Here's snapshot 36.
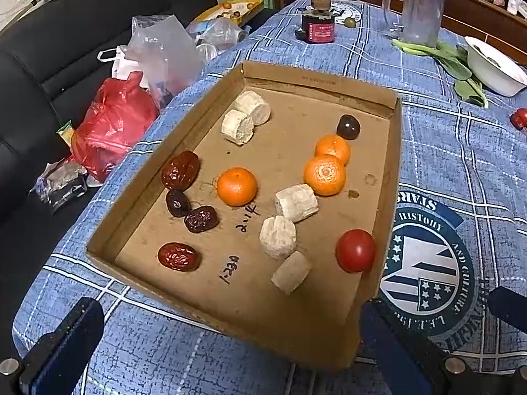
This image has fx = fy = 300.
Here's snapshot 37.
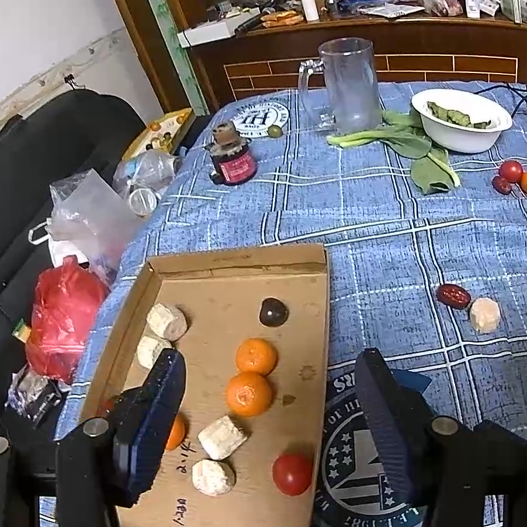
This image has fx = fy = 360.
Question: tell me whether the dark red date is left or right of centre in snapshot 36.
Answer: Left

